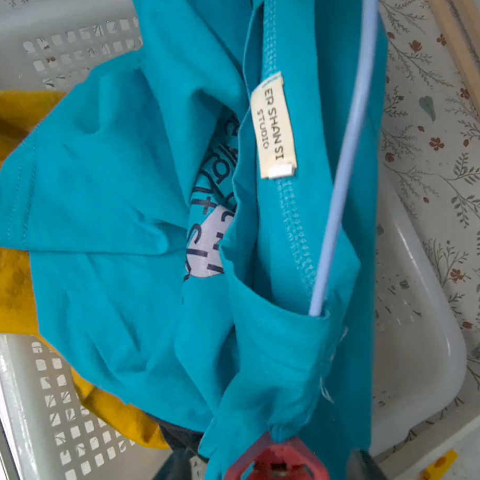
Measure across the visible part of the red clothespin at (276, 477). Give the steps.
Actual size ≈ 2.9 cm
Opposite edges: (224, 478), (329, 477)
Size in the image = √((329 − 224)² + (478 − 477)²) = 105 px
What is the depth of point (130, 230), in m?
0.173
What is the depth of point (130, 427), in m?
0.233
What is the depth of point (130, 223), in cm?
17.3
